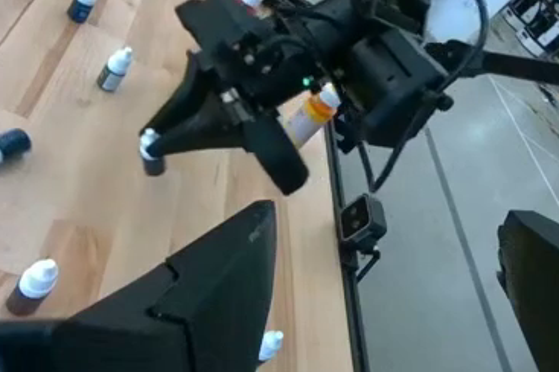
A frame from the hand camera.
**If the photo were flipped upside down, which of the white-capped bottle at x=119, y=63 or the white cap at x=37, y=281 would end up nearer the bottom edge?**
the white-capped bottle

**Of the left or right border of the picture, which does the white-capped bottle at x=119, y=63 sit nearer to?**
left

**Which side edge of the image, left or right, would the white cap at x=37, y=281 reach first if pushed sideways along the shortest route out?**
left

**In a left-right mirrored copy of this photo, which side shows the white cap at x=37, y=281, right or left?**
right

